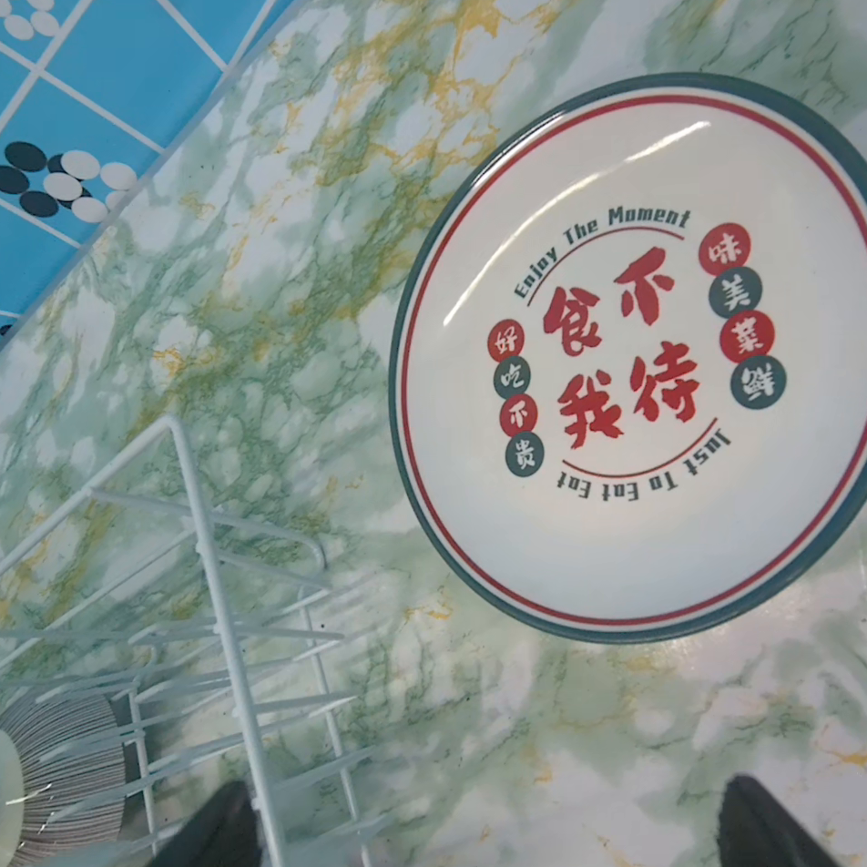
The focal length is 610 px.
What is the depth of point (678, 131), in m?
0.233
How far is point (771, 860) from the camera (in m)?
0.075
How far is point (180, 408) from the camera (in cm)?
40.2
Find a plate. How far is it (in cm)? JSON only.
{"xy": [651, 370], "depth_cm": 23.9}
